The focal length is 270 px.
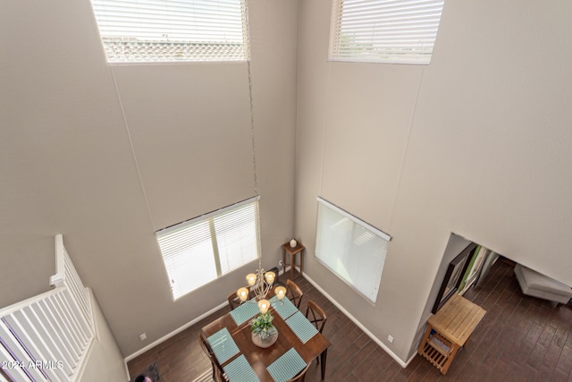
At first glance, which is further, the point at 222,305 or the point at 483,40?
the point at 222,305

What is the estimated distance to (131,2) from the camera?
2967mm

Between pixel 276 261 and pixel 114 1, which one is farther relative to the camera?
pixel 276 261

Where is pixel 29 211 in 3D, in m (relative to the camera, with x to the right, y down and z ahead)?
(-2.78, 0.22, 2.92)

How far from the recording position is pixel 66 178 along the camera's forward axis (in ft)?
10.00

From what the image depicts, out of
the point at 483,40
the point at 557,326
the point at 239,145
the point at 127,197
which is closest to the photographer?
the point at 483,40

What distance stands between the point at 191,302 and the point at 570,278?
5.15m

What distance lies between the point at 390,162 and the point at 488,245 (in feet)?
4.74

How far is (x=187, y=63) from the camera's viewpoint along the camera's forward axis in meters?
3.44

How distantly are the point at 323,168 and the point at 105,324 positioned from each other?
4.04m

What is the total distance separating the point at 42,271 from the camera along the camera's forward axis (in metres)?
3.11

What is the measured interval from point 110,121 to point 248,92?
1892 millimetres

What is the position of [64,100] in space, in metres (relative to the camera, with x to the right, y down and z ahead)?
(-2.32, -0.95, 2.82)

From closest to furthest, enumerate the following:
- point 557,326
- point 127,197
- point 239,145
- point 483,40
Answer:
point 483,40 → point 127,197 → point 239,145 → point 557,326

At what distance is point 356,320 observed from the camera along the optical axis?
5.14m

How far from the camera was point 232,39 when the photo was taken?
12.3 ft

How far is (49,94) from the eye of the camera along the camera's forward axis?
107 inches

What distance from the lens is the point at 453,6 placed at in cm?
264

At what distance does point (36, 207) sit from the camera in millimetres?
2945

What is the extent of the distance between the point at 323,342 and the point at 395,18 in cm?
428

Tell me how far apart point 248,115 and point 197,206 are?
1626mm

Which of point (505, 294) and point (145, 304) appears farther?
point (505, 294)

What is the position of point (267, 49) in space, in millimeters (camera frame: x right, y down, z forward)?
(-277, -2138, 4070)
